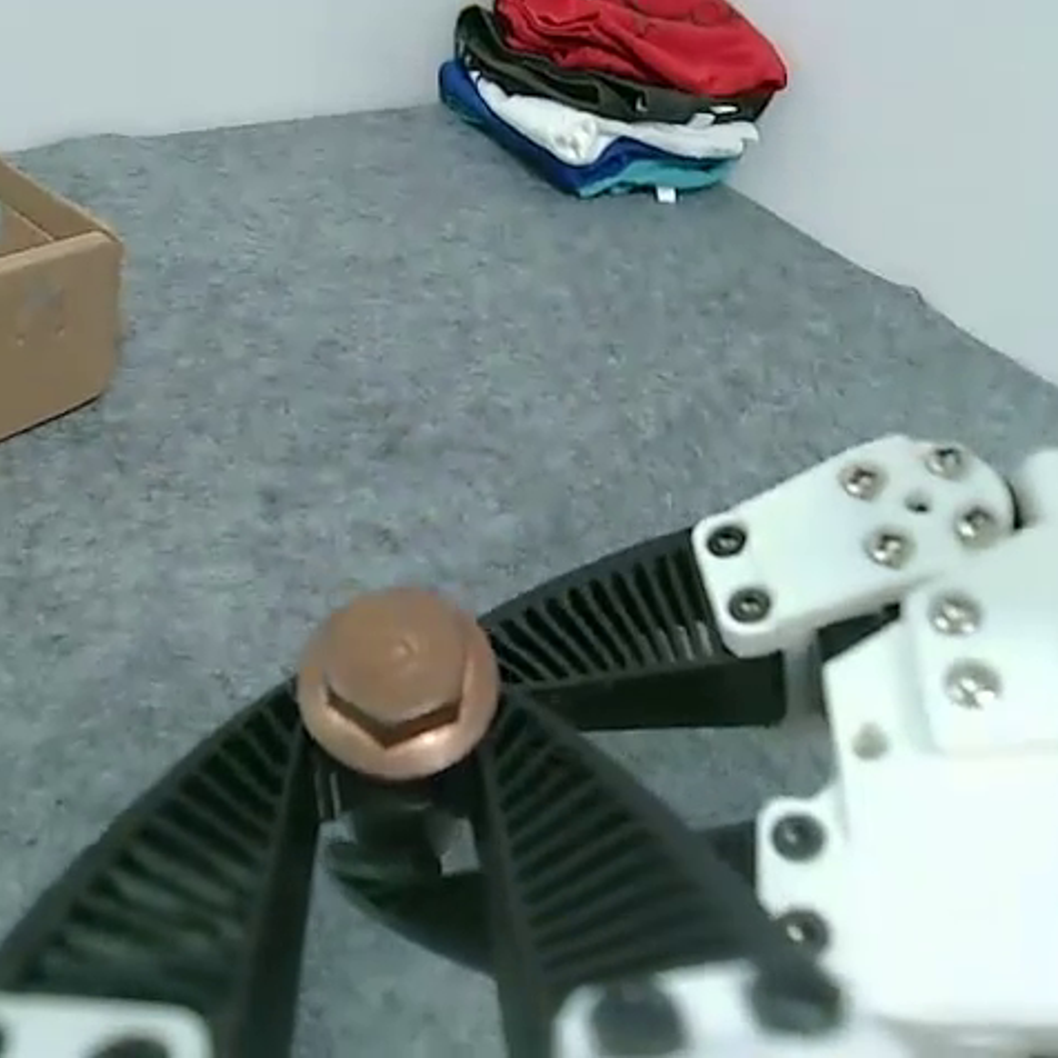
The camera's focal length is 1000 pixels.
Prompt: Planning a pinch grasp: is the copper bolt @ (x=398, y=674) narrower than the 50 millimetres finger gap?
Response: yes

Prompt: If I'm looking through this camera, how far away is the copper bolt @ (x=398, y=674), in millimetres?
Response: 105

